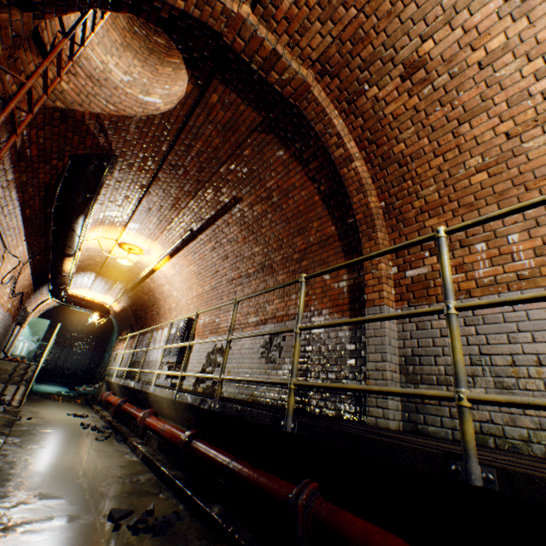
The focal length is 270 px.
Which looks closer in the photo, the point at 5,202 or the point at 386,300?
the point at 386,300

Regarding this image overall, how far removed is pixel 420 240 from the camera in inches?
71.8

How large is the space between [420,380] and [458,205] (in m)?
1.95

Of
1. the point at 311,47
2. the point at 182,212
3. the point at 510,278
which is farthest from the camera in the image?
the point at 182,212

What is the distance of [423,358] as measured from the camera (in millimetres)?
2875

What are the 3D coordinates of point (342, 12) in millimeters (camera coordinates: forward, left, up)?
(2775, -707, 2650)

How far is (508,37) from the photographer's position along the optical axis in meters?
2.50

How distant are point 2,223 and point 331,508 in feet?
20.2

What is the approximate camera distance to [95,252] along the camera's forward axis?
940cm

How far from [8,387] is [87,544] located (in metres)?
6.91

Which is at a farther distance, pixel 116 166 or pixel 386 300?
pixel 116 166

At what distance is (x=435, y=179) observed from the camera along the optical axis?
3201mm

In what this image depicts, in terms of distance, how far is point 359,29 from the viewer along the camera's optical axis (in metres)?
2.95

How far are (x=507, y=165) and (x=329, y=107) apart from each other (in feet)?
6.84

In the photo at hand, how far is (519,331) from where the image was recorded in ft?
7.71

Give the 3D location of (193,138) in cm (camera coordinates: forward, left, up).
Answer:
(446, 130, 219)

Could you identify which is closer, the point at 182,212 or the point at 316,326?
the point at 316,326

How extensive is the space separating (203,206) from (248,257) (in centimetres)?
155

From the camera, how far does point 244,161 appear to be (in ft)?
15.8

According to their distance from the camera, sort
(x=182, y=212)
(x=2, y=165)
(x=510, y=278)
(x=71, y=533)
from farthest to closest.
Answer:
(x=182, y=212) → (x=2, y=165) → (x=510, y=278) → (x=71, y=533)

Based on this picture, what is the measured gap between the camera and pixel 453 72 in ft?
9.24

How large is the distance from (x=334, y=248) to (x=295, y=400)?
238 centimetres

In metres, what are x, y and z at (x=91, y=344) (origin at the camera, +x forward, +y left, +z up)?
(20.78, 13.80, -5.42)
